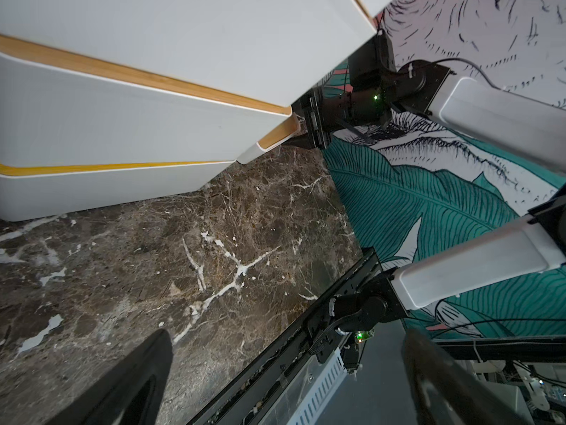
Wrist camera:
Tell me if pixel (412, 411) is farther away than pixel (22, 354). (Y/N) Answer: Y
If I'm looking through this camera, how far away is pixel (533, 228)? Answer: 10.5 in
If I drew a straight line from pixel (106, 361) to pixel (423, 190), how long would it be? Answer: 27.2 in
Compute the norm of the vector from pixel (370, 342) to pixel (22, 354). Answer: 22.2 in
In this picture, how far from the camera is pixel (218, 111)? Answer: 7.1 in
